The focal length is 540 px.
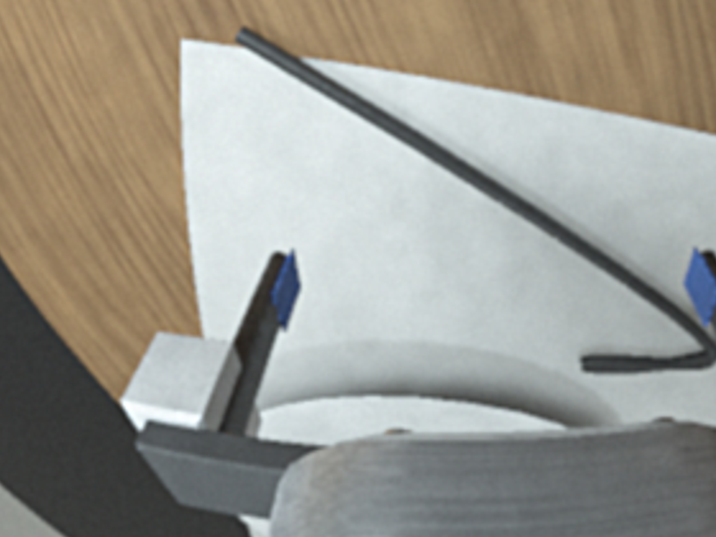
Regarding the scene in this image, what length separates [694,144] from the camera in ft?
0.534

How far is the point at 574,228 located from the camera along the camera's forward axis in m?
0.193

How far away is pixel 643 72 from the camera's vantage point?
152 millimetres

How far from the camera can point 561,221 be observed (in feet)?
0.631

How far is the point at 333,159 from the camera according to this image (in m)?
0.193

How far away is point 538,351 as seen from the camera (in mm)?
237

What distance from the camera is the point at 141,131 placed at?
0.203 m
